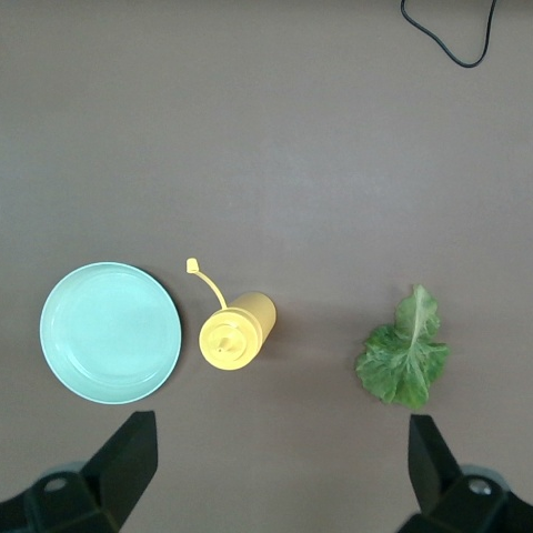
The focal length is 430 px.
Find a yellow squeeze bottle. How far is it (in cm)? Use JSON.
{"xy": [232, 335], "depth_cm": 43.5}
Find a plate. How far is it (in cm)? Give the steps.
Location: (109, 324)
Edge pixels: (78, 269), (142, 397)
Apparent span = √((142 - 78)² + (397 - 269)²) = 143 px
True span ≈ 19.8 cm
Distance from the camera = focal length · true span / apparent span = 430 · 19.8 / 143 = 59.5 cm
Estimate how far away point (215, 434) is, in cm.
61.8
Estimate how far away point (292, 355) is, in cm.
60.7
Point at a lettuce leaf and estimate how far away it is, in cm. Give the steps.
Location: (400, 361)
Edge pixels: (381, 400), (434, 299)
Apparent span = √((434 - 381)² + (400 - 299)²) = 114 px
True span ≈ 15.8 cm
Distance from the camera = focal length · true span / apparent span = 430 · 15.8 / 114 = 59.6 cm
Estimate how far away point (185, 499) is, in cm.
62.6
